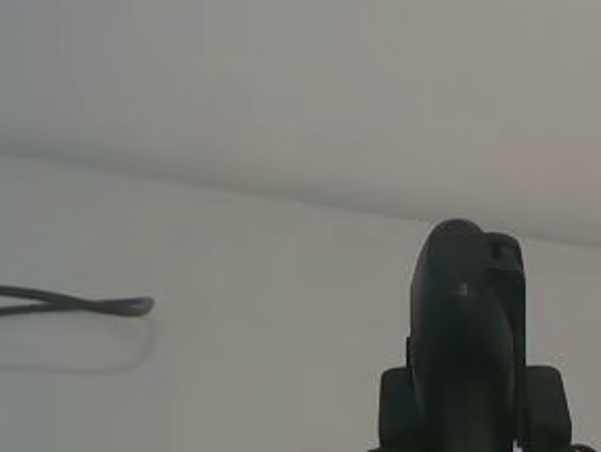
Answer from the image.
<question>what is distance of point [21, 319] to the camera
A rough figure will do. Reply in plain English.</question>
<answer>Around 51 centimeters.</answer>
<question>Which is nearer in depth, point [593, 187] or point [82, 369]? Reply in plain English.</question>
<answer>Point [82, 369] is the nearer one.</answer>
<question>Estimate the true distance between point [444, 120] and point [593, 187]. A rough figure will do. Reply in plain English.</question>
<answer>Just about 12 centimeters.</answer>
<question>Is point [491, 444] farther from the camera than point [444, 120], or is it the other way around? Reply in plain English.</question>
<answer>Point [444, 120], it's more distant.</answer>
